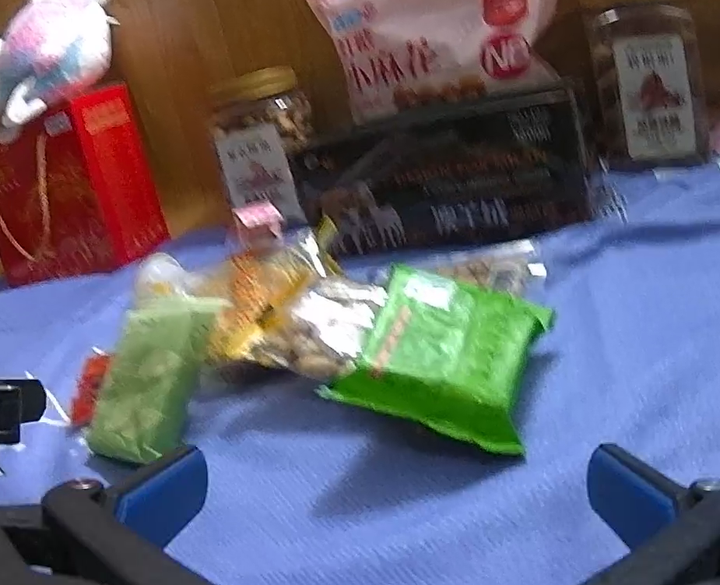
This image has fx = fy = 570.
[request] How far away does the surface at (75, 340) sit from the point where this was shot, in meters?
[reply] Maybe 0.387 meters.
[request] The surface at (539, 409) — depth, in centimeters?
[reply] It's about 20.2 centimeters away.
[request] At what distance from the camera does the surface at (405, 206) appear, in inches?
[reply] 15.1 inches, roughly.
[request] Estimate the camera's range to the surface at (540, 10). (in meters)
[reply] Its depth is about 0.432 meters.
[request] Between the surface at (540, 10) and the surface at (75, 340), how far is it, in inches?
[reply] approx 17.8 inches
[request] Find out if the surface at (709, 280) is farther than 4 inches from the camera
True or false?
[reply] true
